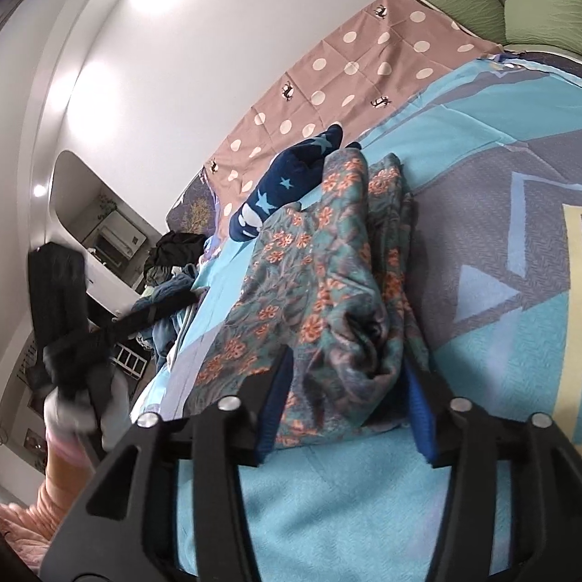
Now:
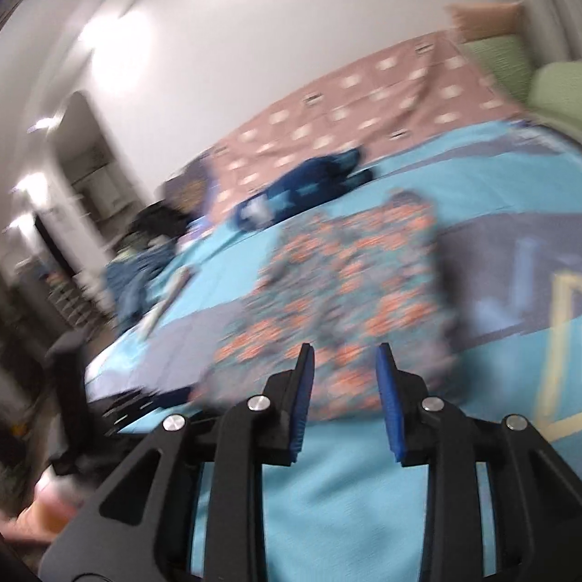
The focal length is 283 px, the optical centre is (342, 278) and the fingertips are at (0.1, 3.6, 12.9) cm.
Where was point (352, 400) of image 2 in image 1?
[311, 420]
